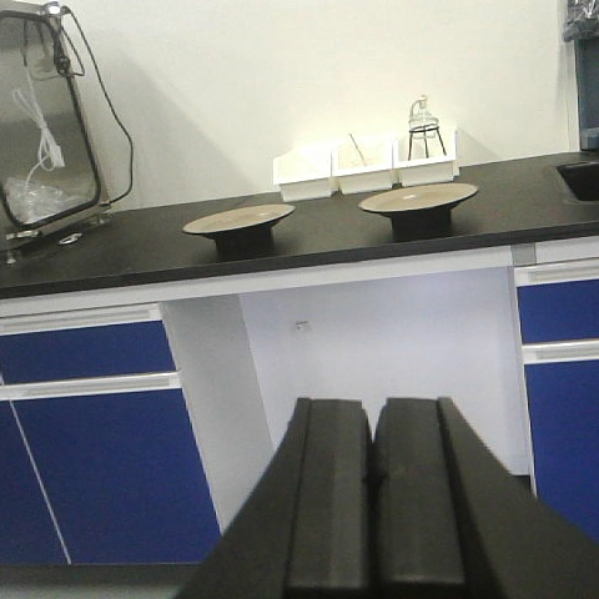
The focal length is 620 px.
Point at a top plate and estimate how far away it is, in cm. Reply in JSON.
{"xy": [423, 196], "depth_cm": 120.4}
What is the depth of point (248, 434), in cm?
154.1
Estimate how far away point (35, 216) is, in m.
1.505
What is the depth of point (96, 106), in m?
1.854
